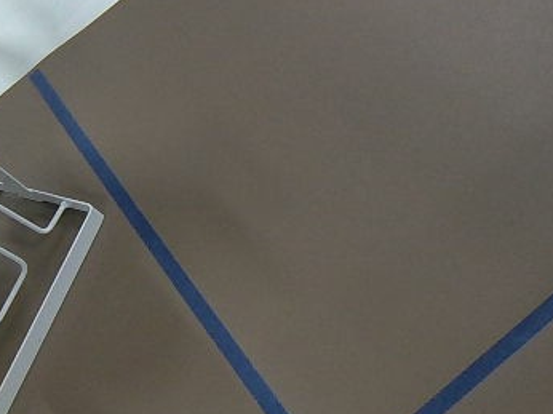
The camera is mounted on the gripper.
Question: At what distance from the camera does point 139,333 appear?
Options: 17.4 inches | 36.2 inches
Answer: 17.4 inches

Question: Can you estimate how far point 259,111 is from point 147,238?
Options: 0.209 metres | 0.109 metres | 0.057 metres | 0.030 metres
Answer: 0.109 metres

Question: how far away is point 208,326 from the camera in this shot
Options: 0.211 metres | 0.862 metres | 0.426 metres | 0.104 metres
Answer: 0.426 metres

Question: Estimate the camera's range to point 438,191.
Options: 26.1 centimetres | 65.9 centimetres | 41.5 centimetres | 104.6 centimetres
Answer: 41.5 centimetres

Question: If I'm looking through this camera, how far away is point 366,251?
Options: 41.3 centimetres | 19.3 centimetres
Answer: 41.3 centimetres

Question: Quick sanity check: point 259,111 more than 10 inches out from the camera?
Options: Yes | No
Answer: Yes

